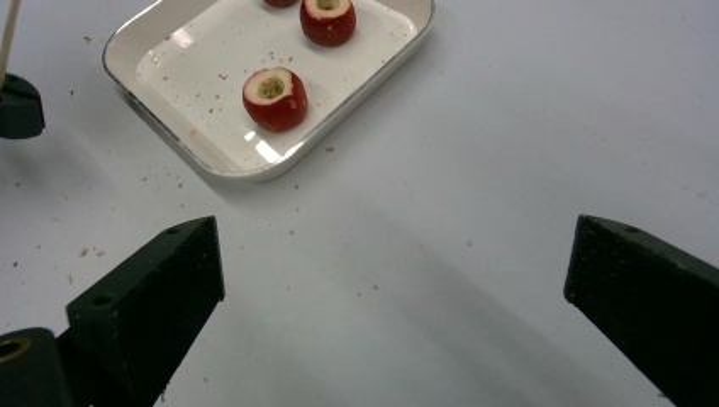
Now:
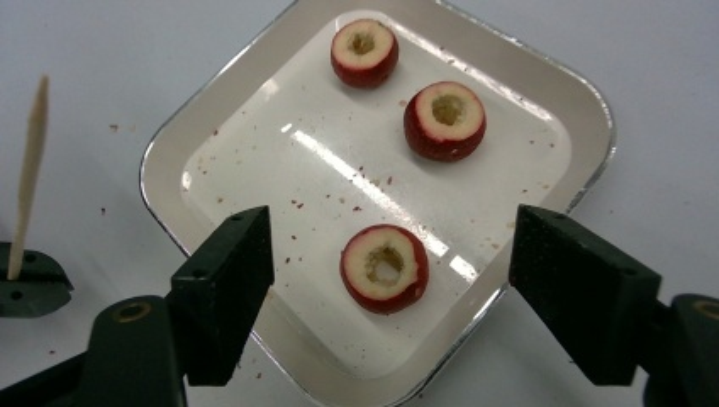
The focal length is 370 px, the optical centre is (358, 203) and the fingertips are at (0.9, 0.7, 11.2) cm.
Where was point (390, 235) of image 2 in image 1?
[277, 71]
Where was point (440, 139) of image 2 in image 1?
[318, 18]
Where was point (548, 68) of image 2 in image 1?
out of view
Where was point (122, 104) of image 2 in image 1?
[95, 24]
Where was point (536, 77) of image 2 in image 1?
out of view
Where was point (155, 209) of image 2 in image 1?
[114, 73]
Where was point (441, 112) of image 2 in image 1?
[322, 1]
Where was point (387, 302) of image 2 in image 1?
[270, 108]
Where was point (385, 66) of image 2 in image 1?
out of view
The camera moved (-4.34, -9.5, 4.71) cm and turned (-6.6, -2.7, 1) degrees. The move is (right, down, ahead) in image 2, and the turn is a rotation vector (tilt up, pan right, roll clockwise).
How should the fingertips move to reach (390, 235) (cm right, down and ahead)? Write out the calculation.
Match in image 1: (277, 71)
Lens distortion: small
Corrected for the turn = (277, 71) rotated by (6.6, 2.7, -1) degrees = (289, 24)
Shift in y = 24 - 235 = -211 px
Pixels from centre = 24 - 203 = -179 px
Depth = (focal length * move down - pixels from centre * move ahead) / shift = (370 * (-9.5) - (-179) * 4.71) / (-211) = (-3515 - (-843.09)) / (-211) = -2671.91 / (-211) = 12.7 cm
Right of the camera = (x - centre x) * depth / focal length = (390 - 358) * 12.7 / 370 = 1.1 cm
Down from the camera = (y - centre y) * depth / focal length = (235 - 203) * 12.7 / 370 = 1.1 cm
Offset = (right, down, depth) - fingertips = (1.1, 1.1, 12.7) - (0.9, 0.7, 11.2) = (0.2, 0.4, 1.5) cm
If I closed now, would that point be between the fingertips? maybe
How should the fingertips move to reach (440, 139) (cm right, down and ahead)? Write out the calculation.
Match in image 1: (318, 18)
Lens distortion: small
Corrected for the turn = (318, 18) rotated by (6.6, 2.7, -1) degrees = (330, -37)
Shift in y = -37 - 139 = -176 px
Pixels from centre = -37 - 203 = -240 px
Depth = (focal length * move down - pixels from centre * move ahead) / shift = (370 * (-9.5) - (-240) * 4.71) / (-176) = (-3515 - (-1130.4)) / (-176) = -2384.6 / (-176) = 13.5 cm
Right of the camera = (x - centre x) * depth / focal length = (440 - 358) * 13.5 / 370 = 3.0 cm
Down from the camera = (y - centre y) * depth / focal length = (139 - 203) * 13.5 / 370 = -2.3 cm
Offset = (right, down, depth) - fingertips = (3.0, -2.3, 13.5) - (0.9, 0.7, 11.2) = (2.1, -3.0, 2.3) cm
If I closed now, would that point be between the fingertips? no
